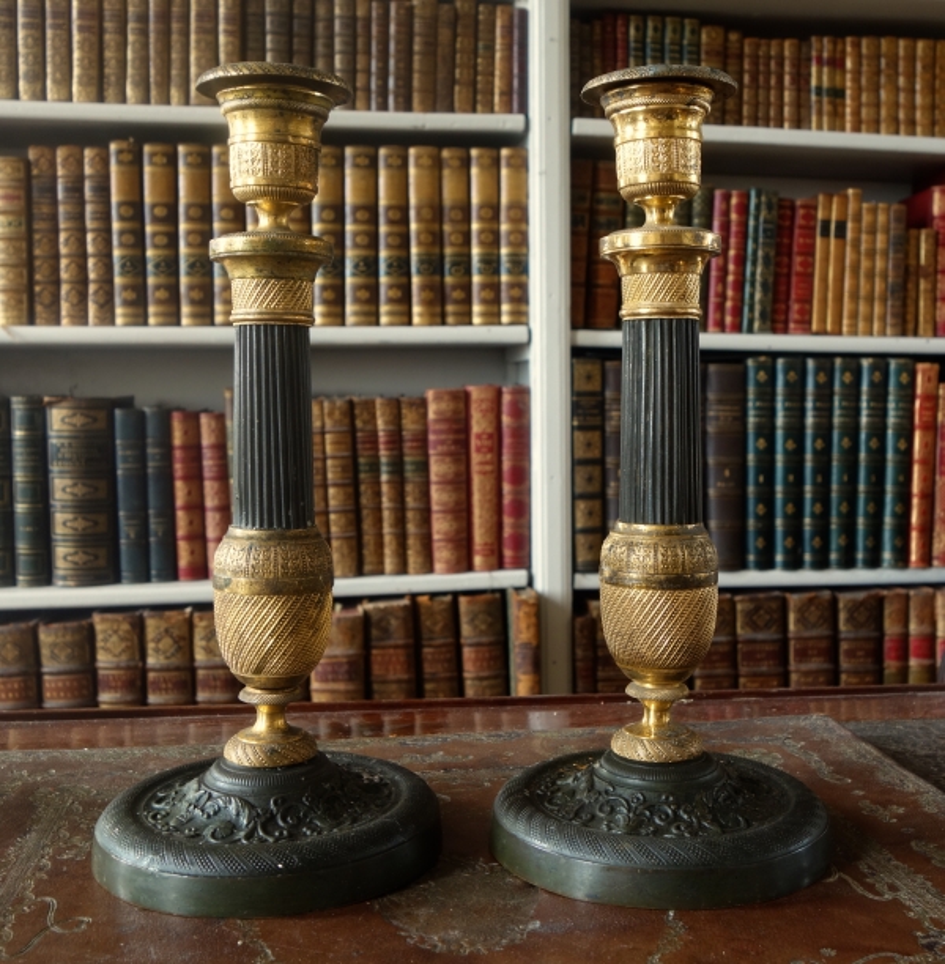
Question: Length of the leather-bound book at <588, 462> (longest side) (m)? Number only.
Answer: 0.21

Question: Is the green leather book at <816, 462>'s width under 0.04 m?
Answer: yes

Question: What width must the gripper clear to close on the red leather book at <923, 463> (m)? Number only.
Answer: 0.02

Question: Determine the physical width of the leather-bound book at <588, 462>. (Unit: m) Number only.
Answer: 0.03

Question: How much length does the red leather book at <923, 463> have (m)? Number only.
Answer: 0.21

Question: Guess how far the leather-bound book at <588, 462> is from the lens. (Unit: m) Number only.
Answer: 1.68

